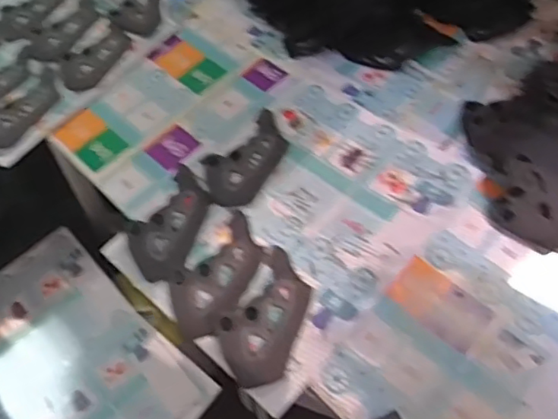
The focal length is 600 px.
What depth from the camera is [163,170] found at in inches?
43.05

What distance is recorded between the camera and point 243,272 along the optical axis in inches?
38.48

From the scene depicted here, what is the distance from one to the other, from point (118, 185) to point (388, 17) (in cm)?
66.4

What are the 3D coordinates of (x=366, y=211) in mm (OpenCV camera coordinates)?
(149, 0, 1044)

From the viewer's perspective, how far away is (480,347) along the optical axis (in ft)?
3.11

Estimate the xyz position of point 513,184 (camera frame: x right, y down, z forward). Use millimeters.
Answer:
(403, -47, 1069)

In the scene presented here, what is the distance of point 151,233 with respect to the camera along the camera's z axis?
3.311ft

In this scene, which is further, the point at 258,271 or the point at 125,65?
the point at 125,65

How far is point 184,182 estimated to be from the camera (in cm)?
107.4

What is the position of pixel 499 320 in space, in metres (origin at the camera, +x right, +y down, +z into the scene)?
(0.335, 0.167, 0.967)

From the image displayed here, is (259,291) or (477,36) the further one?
(477,36)

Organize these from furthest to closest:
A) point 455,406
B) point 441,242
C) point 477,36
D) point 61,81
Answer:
point 477,36, point 61,81, point 441,242, point 455,406

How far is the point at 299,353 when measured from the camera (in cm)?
92.0

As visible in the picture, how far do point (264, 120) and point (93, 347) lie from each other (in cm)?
62.3

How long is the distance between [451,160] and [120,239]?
61.3 centimetres

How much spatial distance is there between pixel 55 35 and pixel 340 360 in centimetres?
93.1

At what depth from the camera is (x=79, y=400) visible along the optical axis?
1269 mm

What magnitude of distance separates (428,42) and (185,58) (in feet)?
1.73

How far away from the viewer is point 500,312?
97.4 cm

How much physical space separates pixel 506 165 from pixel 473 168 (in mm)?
56

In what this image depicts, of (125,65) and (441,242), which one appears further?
(125,65)

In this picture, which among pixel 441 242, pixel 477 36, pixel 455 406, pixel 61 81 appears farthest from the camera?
pixel 477 36

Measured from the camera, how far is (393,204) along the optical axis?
104.9 cm
